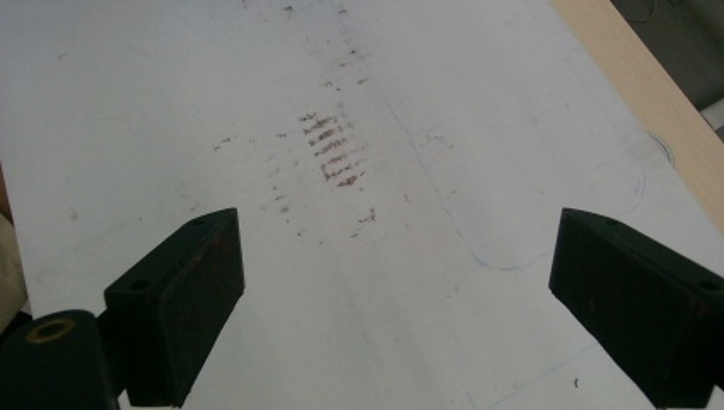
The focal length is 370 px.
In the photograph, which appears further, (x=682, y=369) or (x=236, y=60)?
(x=236, y=60)

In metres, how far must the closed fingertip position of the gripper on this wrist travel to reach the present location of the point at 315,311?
0.174

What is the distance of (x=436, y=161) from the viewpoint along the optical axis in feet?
1.010

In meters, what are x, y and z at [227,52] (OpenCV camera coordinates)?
(-0.118, -0.135, 0.327)

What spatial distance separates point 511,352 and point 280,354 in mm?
164

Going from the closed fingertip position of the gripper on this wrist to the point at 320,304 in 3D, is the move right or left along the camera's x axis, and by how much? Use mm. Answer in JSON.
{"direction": "left", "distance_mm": 39}

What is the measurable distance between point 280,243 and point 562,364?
223 millimetres

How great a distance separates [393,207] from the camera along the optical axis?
293 mm

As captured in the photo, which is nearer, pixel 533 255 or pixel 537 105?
pixel 533 255

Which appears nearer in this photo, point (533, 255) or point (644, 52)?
point (533, 255)

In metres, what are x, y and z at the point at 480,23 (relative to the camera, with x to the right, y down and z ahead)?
(0.115, -0.175, 0.356)

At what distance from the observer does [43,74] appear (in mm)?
309

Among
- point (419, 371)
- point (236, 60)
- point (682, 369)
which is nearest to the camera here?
point (682, 369)

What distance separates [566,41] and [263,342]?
381 millimetres

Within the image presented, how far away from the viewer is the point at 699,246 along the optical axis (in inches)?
11.84

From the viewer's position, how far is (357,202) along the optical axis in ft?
0.959

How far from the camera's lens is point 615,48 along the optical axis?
378 mm

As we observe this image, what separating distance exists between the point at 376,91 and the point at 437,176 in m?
0.093

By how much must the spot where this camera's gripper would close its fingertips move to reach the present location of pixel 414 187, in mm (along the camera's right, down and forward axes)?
(34, -21, 187)

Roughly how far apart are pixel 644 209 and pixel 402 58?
0.243 meters

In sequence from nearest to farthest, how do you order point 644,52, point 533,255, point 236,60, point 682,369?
point 682,369 → point 533,255 → point 236,60 → point 644,52

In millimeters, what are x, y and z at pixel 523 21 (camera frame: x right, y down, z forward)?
(158, -179, 361)

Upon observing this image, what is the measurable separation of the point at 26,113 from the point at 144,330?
34.5 centimetres

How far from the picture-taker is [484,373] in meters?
0.260

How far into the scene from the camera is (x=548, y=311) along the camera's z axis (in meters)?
0.276

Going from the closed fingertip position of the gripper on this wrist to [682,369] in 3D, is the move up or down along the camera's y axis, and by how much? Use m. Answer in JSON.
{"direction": "down", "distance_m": 0.023}

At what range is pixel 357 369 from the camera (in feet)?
0.839
